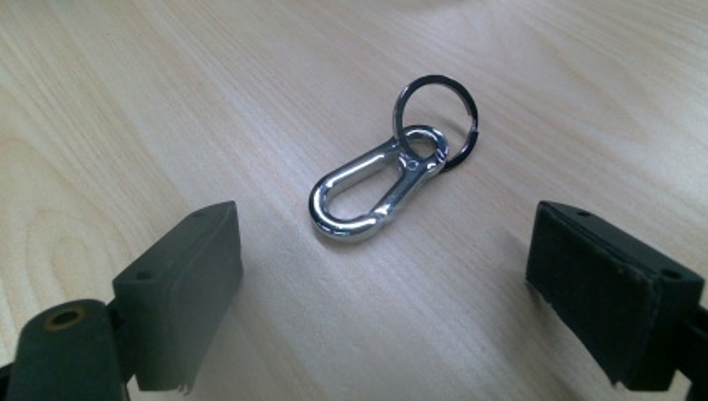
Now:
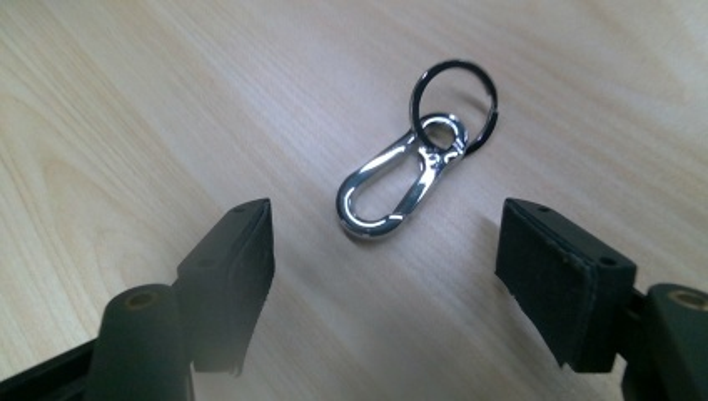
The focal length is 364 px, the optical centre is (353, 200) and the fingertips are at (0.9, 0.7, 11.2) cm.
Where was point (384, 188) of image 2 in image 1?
[360, 192]
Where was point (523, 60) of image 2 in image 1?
[500, 95]
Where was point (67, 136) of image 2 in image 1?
[34, 117]
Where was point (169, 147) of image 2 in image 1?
[142, 137]
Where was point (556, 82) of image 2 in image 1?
[531, 116]
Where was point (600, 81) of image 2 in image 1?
[570, 119]
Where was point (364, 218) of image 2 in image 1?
[337, 218]
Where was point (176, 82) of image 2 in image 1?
[163, 81]
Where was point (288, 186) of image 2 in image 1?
[260, 182]
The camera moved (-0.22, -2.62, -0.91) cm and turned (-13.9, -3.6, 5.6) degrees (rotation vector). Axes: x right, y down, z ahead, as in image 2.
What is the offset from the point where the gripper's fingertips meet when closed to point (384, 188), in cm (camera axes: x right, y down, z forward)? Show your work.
Match in image 1: (360, 192)
Lens distortion: small
With the camera's turn undone = (360, 192) rotated by (13.9, 3.6, -5.6) degrees = (378, 99)
Parallax in y = 99 − 188 = -89 px
Pixels from centre = 99 − 200 = -101 px
Depth = (focal length × move down − pixels from centre × move ahead) ÷ parallax = (364 × (-2.62) − (-101) × (-0.91)) ÷ (-89) = (-953.68 − 91.91) ÷ (-89) = -1045.59 ÷ (-89) = 11.7 cm
Right of the camera = (x − centre x) × depth ÷ focal length = (384 − 353) × 11.7 ÷ 364 = 1.0 cm
Down from the camera = (y − centre y) × depth ÷ focal length = (188 − 200) × 11.7 ÷ 364 = -0.4 cm
From the fingertips = (right, down, depth) − fingertips = (1.0, -0.4, 11.7) − (0.9, 0.7, 11.2) = (0.1, -1.1, 0.5) cm
If I closed now, would that point be between the fingertips? maybe
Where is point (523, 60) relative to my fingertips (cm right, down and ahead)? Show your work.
Match in image 1: (500, 95)
Lens distortion: small
With the camera's turn undone = (500, 95) rotated by (13.9, 3.6, -5.6) degrees = (529, -33)
Parallax in y = -33 − 60 = -93 px
Pixels from centre = -33 − 200 = -233 px
Depth = (focal length × move down − pixels from centre × move ahead) ÷ parallax = (364 × (-2.62) − (-233) × (-0.91)) ÷ (-93) = (-953.68 − 212.03) ÷ (-93) = -1165.71 ÷ (-93) = 12.5 cm
Right of the camera = (x − centre x) × depth ÷ focal length = (523 − 353) × 12.5 ÷ 364 = 5.8 cm
Down from the camera = (y − centre y) × depth ÷ focal length = (60 − 200) × 12.5 ÷ 364 = -4.8 cm
From the fingertips = (right, down, depth) − fingertips = (5.8, -4.8, 12.5) − (0.9, 0.7, 11.2) = (4.9, -5.5, 1.3) cm
If I closed now, would that point be between the fingertips? no
